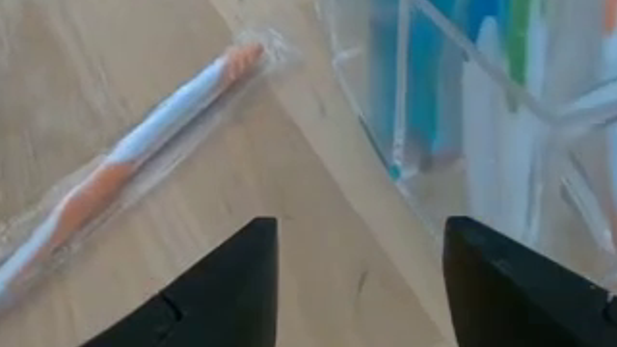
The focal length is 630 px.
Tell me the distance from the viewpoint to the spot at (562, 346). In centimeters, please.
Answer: 6.9 cm.
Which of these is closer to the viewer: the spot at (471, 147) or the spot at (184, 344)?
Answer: The spot at (184, 344).
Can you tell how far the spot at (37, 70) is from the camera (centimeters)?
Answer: 26.8 cm.
